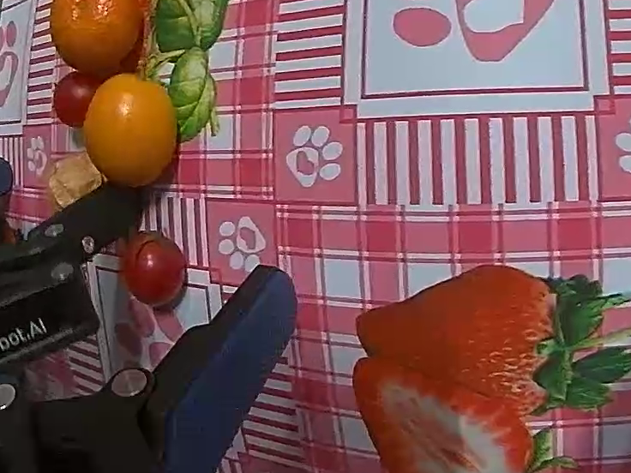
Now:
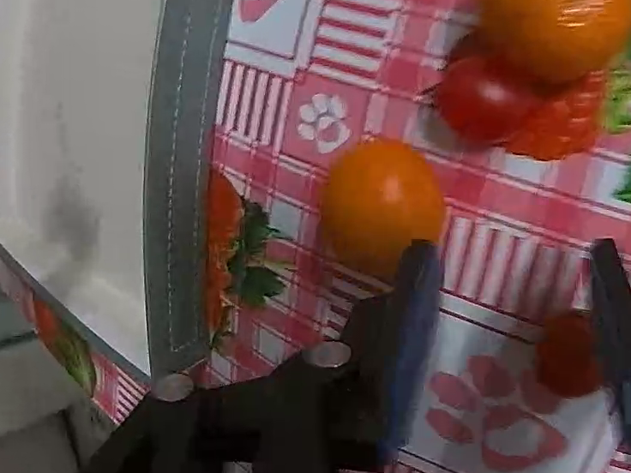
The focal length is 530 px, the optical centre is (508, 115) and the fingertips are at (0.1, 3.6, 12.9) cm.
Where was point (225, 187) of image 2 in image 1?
[6, 226]
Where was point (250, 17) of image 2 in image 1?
[1, 103]
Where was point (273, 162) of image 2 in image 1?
[21, 195]
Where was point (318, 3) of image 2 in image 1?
[26, 79]
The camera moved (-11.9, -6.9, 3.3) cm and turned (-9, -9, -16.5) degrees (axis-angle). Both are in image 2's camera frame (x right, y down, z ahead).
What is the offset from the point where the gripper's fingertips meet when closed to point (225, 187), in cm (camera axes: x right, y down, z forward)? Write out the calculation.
In image 1: (6, 226)
Lens distortion: too large to triangulate
Estimated depth: about 17.3 cm
Right of the camera: about -10.4 cm
Down from the camera: about 2.6 cm
Offset = (right, down, depth) - fingertips = (-10.4, 2.6, 17.3) - (0.1, 3.6, 12.9) = (-10.5, -1.0, 4.4) cm
Between the fingers? no
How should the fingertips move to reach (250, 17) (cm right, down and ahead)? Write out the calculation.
In image 1: (1, 103)
Lens distortion: too large to triangulate
Estimated depth: about 16.9 cm
Right of the camera: about -9.1 cm
Down from the camera: about -3.5 cm
Offset = (right, down, depth) - fingertips = (-9.1, -3.5, 16.9) - (0.1, 3.6, 12.9) = (-9.2, -7.1, 4.0) cm
Between the fingers? no
